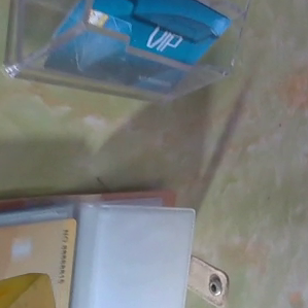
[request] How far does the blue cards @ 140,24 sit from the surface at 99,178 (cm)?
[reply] 8.4 cm
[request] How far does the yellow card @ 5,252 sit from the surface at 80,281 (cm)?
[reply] 4.7 cm
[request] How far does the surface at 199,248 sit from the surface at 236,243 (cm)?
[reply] 5.8 cm
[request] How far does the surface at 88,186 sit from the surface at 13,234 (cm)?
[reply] 5.2 cm
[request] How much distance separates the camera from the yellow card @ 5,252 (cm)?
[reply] 16.8 cm
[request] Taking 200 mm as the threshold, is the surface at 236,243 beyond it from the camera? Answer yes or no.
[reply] yes
